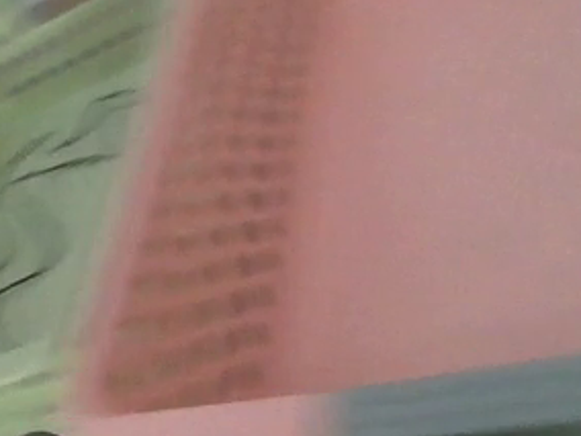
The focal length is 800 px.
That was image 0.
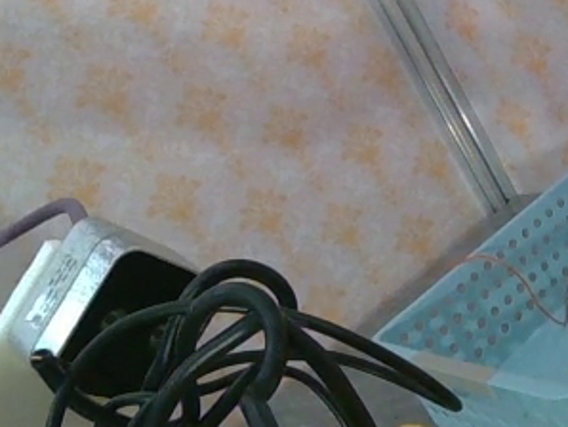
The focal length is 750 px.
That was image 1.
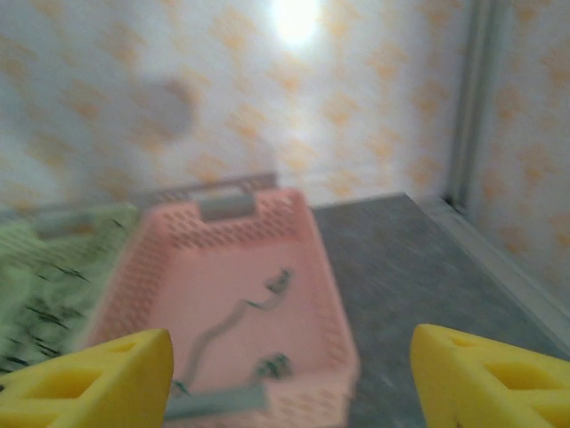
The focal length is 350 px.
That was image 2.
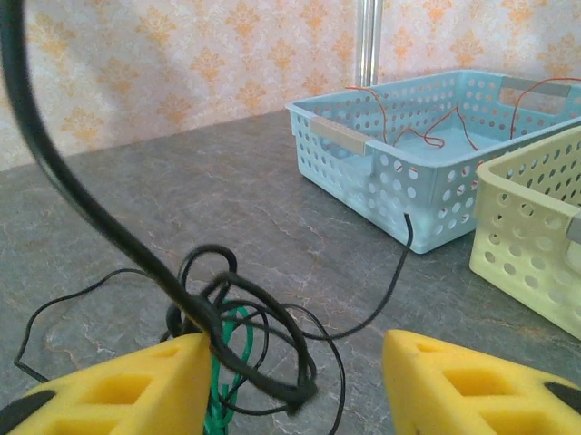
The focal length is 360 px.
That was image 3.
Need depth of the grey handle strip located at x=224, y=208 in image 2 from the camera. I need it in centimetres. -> 48cm
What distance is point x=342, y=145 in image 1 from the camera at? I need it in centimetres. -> 83cm
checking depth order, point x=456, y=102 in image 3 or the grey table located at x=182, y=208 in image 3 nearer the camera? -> the grey table located at x=182, y=208 in image 3
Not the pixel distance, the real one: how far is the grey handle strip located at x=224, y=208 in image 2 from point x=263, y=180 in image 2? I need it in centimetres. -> 11cm
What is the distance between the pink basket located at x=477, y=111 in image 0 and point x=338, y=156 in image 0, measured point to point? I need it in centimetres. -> 5cm
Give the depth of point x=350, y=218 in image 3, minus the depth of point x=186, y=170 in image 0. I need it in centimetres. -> 9cm
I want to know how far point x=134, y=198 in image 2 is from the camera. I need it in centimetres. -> 55cm
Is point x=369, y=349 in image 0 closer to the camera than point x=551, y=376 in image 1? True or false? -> true
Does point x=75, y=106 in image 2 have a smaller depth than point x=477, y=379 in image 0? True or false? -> false
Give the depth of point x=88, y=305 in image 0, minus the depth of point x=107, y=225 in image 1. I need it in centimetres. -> -3cm
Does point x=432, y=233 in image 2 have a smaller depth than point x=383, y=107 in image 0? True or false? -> false
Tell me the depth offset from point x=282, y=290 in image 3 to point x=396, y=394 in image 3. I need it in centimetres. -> -18cm
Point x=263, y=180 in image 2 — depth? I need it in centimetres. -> 57cm
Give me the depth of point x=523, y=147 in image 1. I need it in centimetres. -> 83cm
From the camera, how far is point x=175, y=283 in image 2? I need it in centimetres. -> 45cm
